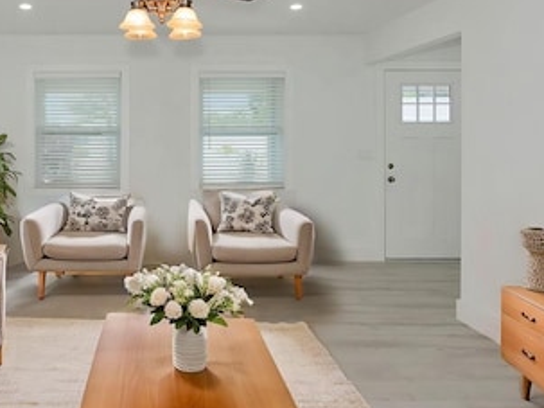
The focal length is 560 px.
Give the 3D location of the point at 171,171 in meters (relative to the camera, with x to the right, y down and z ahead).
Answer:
(-1.08, -0.34, 5.94)

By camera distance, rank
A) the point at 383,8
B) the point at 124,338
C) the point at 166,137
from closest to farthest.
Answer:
the point at 124,338 < the point at 383,8 < the point at 166,137

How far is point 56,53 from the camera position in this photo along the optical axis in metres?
5.56

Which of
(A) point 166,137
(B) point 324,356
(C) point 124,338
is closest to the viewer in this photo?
(C) point 124,338

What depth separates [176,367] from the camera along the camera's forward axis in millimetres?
2434

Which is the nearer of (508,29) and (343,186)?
(508,29)

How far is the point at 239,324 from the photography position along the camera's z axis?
3.05 m

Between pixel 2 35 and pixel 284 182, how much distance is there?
11.2 ft

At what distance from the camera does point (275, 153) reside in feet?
20.5

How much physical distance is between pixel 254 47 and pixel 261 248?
2357mm

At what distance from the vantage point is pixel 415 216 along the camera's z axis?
6.54 m

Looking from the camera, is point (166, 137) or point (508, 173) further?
point (166, 137)

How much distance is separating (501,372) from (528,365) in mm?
537

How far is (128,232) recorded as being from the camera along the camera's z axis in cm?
483

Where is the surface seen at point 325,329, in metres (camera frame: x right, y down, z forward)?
(0.35, 0.88, 4.28)

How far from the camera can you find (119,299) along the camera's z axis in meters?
4.73

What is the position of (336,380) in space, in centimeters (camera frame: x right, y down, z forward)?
(33, 97, 340)

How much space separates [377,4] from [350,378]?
2925 mm

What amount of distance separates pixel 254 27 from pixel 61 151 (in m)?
2.41

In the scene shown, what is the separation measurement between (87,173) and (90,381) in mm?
3933

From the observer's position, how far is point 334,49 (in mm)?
6166

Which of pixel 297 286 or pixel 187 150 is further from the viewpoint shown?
pixel 187 150

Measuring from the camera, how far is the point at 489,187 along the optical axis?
419cm
